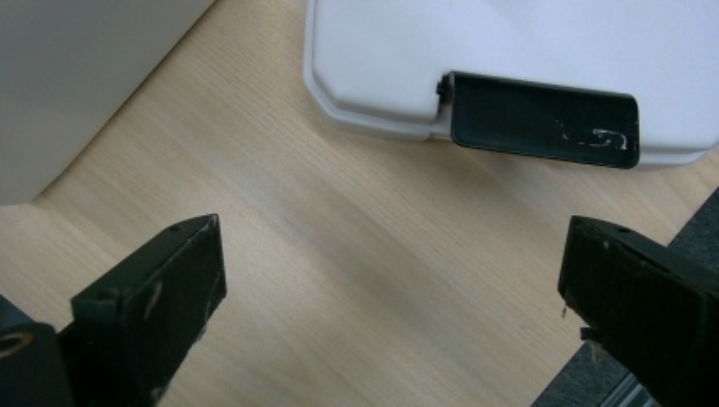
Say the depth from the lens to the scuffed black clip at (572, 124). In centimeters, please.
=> The scuffed black clip at (572, 124) sits about 12.8 centimeters away.
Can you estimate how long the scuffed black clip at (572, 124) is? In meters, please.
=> 0.066 meters, roughly.
